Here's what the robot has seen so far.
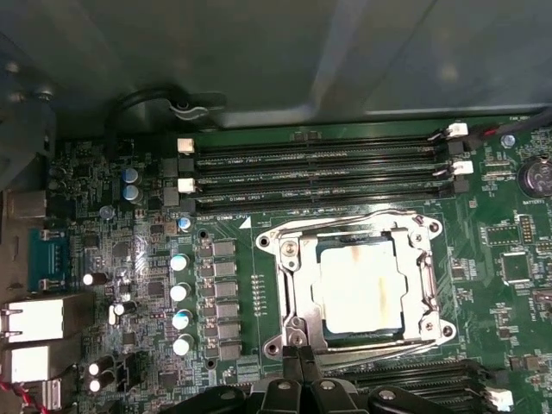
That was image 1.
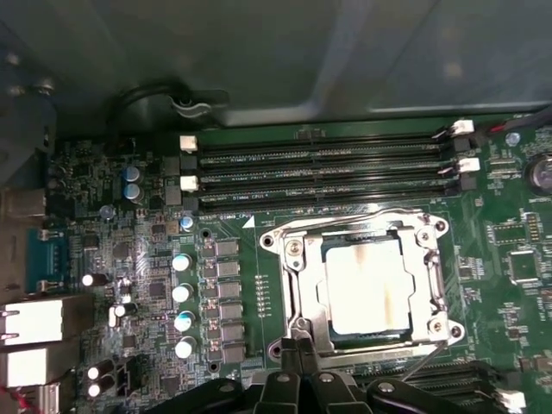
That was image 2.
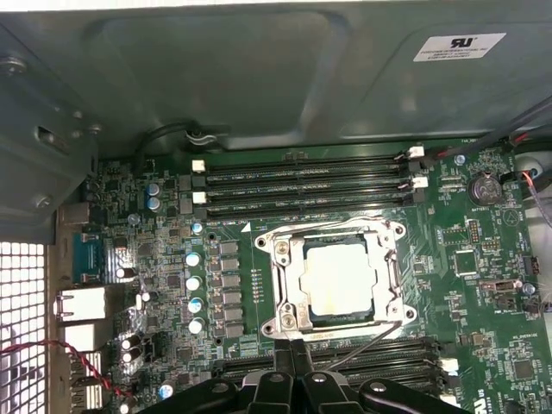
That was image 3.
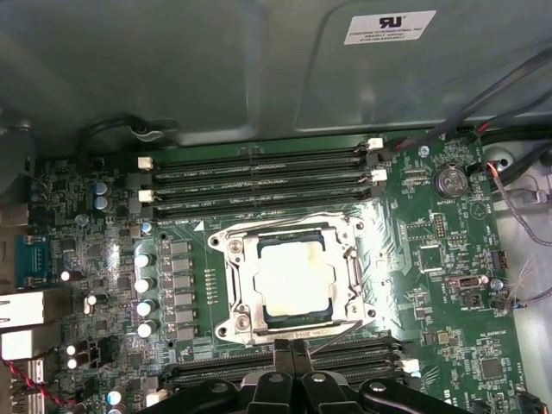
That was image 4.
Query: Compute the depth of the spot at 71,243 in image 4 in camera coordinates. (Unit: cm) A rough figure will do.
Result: ~21 cm.
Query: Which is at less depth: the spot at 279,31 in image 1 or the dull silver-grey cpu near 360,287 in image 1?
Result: The spot at 279,31 in image 1.
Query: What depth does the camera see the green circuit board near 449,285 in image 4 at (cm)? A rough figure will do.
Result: ~22 cm.
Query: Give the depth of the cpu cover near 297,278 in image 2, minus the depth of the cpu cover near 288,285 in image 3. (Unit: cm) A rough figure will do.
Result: -4 cm.
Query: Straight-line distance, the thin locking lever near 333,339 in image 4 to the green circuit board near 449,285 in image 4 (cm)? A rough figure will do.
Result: ~8 cm.
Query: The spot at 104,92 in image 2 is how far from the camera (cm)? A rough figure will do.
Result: ~14 cm.
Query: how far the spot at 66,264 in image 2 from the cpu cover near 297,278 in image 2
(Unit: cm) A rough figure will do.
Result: ~12 cm.
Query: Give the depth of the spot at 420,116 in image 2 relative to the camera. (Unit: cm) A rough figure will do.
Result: ~19 cm.
